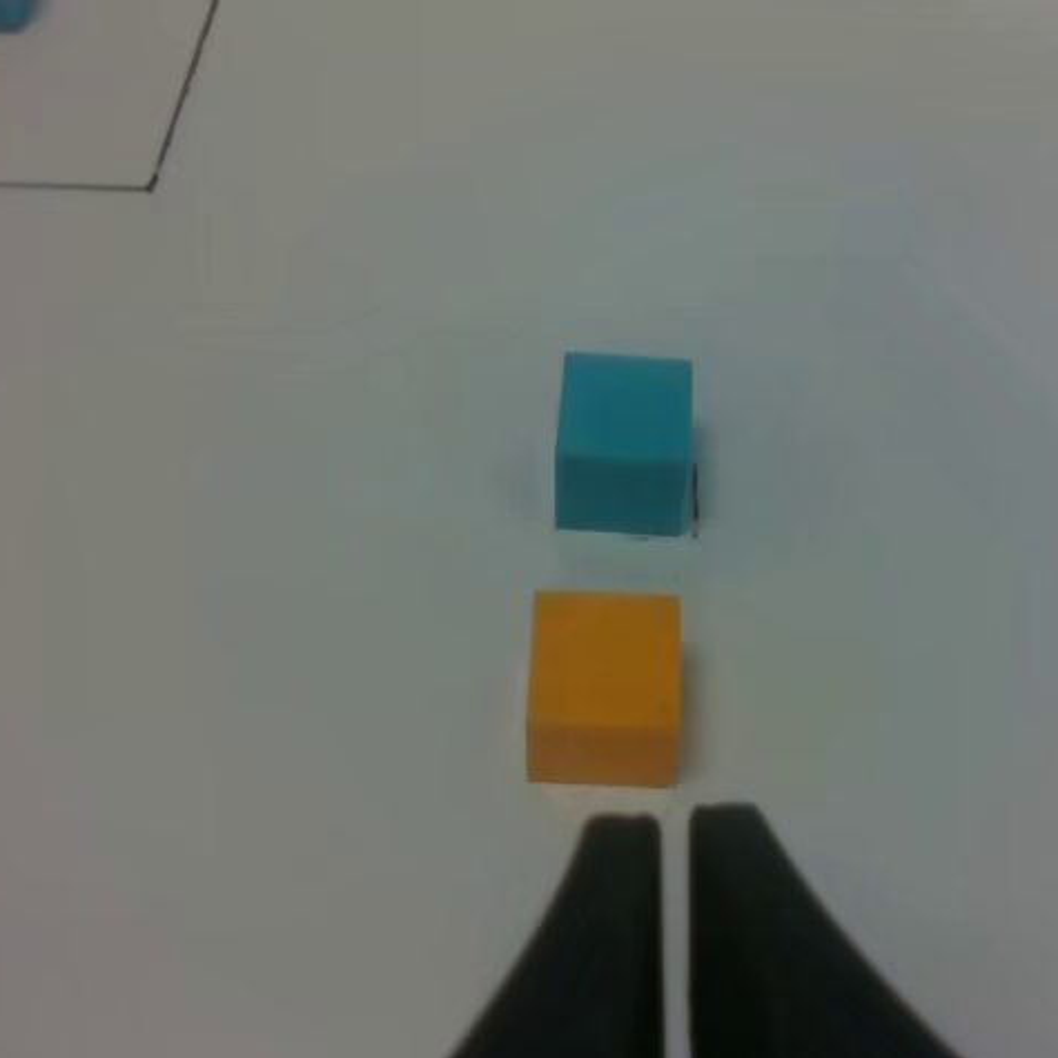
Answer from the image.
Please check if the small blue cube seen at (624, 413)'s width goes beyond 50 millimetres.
no
